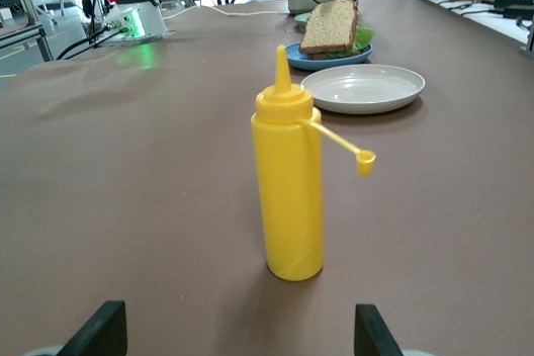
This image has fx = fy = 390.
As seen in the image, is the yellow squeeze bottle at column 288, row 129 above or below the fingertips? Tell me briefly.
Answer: The yellow squeeze bottle at column 288, row 129 appears above the fingertips in the image.
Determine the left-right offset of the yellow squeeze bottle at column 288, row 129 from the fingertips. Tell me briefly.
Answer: About 2.4 centimetres right.
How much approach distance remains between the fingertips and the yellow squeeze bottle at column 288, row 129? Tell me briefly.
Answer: 9.8 centimetres.
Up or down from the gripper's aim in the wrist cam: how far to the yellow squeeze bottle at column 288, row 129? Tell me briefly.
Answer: Moving 7.5 centimetres up aligns it.
